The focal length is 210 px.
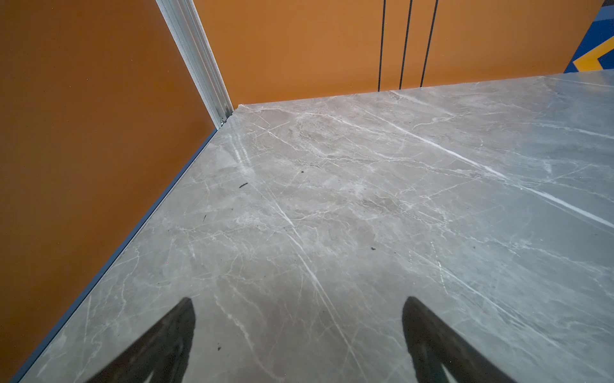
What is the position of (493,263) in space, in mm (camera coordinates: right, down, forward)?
(147, 54, 163)

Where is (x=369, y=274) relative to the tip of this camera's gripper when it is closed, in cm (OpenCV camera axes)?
(5.8, 1.6, 8.0)

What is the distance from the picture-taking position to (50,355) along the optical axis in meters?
0.179

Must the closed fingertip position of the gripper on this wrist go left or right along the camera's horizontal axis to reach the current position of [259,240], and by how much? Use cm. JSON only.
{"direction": "left", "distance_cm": 3.9}

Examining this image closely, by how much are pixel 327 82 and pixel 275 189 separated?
0.267 m

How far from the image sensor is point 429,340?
7.5 centimetres

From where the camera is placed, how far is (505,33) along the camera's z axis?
0.326 m

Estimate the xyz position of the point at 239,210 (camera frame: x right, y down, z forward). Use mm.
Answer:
(-71, 25, 252)

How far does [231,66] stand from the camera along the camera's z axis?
0.443 meters

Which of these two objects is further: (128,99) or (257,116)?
(257,116)

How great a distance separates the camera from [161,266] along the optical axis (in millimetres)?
219

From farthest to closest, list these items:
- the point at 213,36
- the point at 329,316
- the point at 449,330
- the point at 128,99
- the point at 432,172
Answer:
the point at 213,36 → the point at 128,99 → the point at 432,172 → the point at 329,316 → the point at 449,330

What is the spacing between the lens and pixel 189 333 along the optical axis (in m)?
0.091

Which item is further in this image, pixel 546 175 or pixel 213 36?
pixel 213 36

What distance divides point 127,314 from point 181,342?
158mm

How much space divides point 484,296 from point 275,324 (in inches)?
5.91

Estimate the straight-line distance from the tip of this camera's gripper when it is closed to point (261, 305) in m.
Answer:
0.094

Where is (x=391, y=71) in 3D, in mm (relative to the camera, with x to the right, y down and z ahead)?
(167, -197, 390)

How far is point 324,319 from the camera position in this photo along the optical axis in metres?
0.159

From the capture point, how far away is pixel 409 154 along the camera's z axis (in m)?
0.262

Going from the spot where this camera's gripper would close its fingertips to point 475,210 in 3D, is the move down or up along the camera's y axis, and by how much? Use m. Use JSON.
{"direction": "up", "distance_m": 0.031}

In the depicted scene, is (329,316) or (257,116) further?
(257,116)

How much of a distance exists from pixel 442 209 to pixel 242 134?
31.1 centimetres

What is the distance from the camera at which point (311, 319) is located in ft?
0.527

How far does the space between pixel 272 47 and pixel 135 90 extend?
0.780 ft

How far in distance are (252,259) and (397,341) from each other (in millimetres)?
129

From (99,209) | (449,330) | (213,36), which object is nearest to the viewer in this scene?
(449,330)
